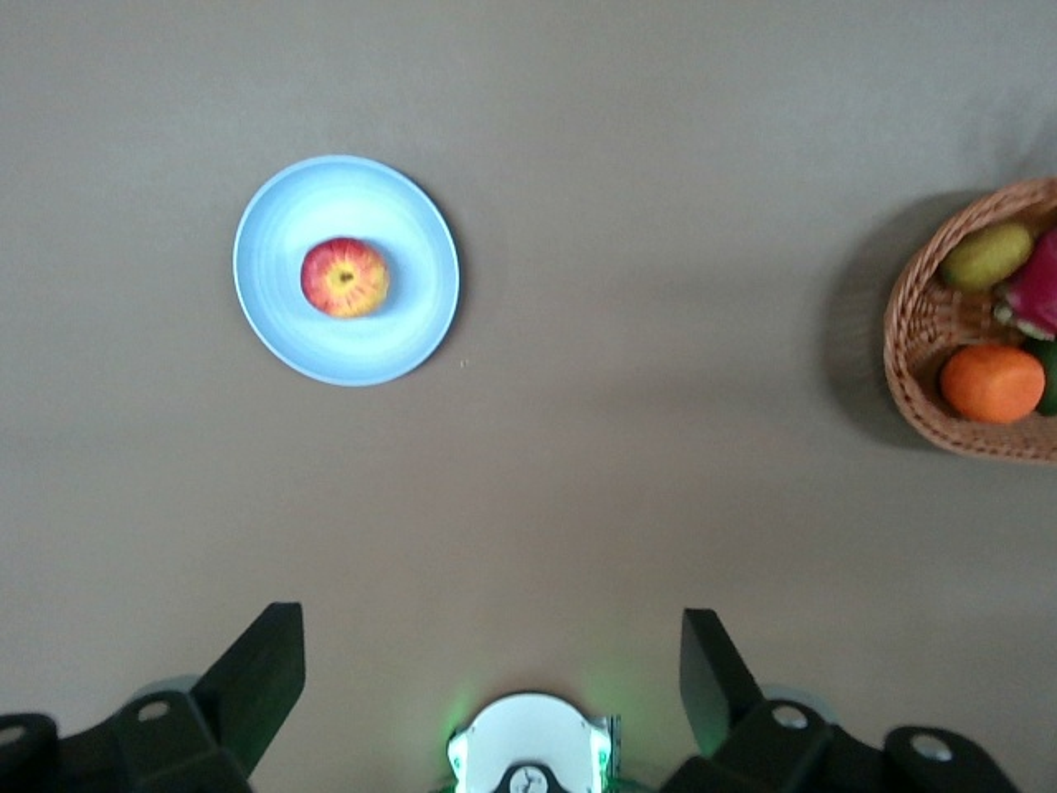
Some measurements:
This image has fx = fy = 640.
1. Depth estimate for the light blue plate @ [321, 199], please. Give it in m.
0.563 m
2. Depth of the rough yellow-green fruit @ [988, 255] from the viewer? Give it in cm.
52.3 cm
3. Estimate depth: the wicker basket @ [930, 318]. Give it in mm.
591 mm
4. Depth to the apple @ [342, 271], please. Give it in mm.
521 mm
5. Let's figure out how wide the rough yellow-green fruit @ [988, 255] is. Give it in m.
0.045 m
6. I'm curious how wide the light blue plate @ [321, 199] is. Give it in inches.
7.7 in
